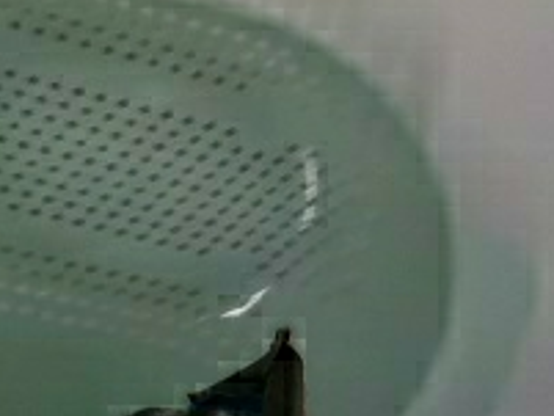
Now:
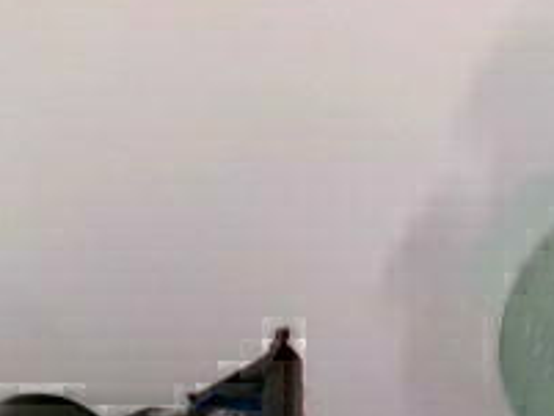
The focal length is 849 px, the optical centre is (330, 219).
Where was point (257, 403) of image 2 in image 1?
on the gripper
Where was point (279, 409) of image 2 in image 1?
on the gripper
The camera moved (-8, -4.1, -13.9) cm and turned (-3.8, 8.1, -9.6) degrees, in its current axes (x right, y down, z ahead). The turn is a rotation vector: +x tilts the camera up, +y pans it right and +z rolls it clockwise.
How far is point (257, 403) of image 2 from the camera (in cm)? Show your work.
In image 1: it moves with the camera, so can't triangulate
Depth by eye ≈ 12.8 cm
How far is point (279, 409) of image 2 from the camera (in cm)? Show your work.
In image 1: it moves with the camera, so can't triangulate
Depth by eye ≈ 12.8 cm
